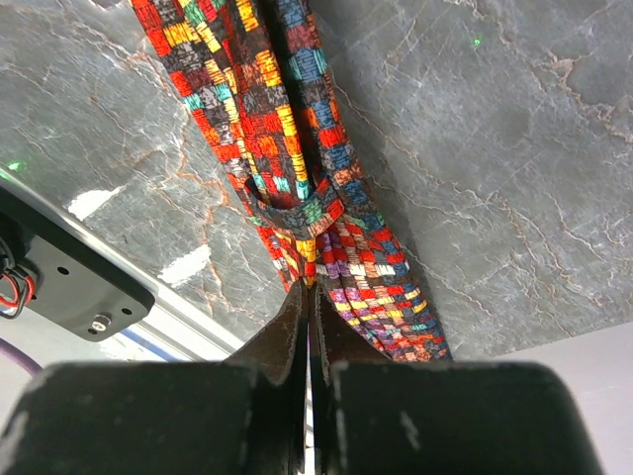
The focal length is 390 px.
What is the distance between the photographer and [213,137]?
0.136 m

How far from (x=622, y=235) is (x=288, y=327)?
15.5 centimetres

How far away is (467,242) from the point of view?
6.90 inches

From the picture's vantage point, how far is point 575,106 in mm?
130

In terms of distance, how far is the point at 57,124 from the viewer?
156mm

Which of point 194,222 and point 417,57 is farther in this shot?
point 194,222

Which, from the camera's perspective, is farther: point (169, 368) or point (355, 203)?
point (355, 203)

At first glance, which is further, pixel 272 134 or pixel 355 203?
pixel 355 203

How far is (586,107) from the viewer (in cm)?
13.0

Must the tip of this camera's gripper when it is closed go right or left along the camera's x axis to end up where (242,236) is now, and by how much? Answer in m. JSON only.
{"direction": "left", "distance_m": 0.033}

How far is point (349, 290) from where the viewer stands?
0.617 ft

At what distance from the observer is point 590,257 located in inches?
6.82

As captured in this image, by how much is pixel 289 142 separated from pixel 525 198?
10.2 centimetres

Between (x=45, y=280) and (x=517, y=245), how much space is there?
250 mm

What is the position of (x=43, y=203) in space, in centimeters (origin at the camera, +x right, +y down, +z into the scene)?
(-13.3, -1.7, 18.7)

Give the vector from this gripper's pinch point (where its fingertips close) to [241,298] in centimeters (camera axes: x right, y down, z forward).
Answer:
(-3.9, 1.3, 7.0)

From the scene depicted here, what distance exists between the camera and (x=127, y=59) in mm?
136

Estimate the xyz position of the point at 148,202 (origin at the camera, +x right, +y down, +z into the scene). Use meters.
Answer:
(-0.077, -0.017, 0.179)

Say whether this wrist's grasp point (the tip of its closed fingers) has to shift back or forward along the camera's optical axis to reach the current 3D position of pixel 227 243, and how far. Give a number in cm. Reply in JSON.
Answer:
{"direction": "forward", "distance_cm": 4.2}

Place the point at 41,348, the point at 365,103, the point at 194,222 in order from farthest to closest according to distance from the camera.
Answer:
the point at 41,348, the point at 194,222, the point at 365,103

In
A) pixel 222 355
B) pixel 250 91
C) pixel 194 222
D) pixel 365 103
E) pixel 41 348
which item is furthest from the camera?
pixel 41 348

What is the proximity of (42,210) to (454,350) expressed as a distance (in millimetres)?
238

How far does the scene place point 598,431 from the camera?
0.282m

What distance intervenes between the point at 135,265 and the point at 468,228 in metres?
0.171

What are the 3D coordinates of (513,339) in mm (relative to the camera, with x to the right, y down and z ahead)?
(114, 58, 219)

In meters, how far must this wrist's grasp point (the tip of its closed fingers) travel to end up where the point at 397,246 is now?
0.045

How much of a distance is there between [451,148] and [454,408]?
5.09 inches
